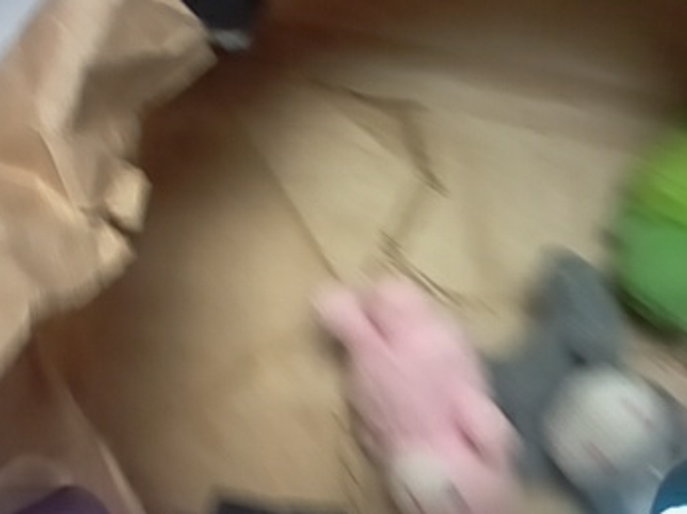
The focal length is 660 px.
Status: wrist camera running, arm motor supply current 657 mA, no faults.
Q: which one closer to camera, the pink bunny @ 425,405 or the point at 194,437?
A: pink bunny @ 425,405
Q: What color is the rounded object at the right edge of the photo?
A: Green.
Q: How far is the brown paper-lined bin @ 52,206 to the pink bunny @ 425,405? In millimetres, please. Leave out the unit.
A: 111
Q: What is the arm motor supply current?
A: 657 mA.
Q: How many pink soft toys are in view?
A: There is one pink soft toy.
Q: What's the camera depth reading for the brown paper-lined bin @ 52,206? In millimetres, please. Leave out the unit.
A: 137
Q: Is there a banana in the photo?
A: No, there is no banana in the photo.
